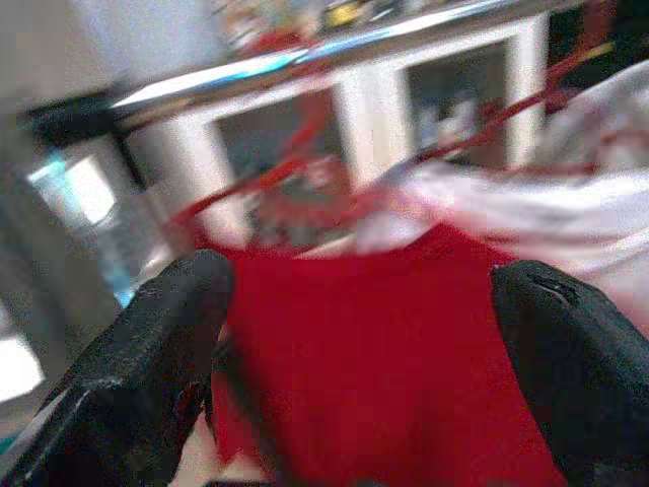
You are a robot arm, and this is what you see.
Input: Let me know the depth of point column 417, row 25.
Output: 21.7 centimetres
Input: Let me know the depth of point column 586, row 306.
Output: 7.1 centimetres
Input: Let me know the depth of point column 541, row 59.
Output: 82.7 centimetres
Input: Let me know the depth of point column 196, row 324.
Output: 7.6 centimetres
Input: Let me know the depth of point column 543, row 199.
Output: 27.7 centimetres
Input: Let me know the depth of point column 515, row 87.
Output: 83.8 centimetres
